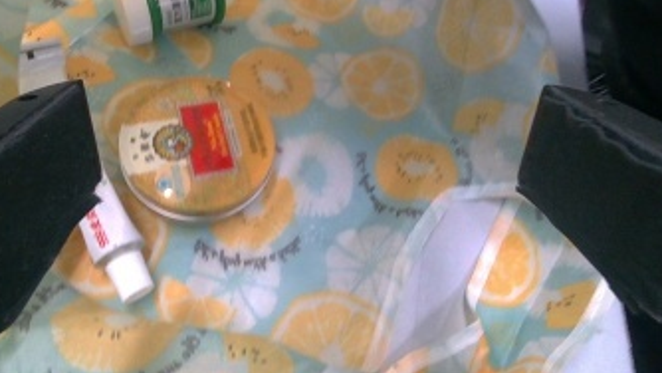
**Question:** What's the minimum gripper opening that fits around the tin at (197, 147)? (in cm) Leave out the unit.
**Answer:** 6.8

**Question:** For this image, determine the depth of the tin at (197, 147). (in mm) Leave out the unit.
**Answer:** 193

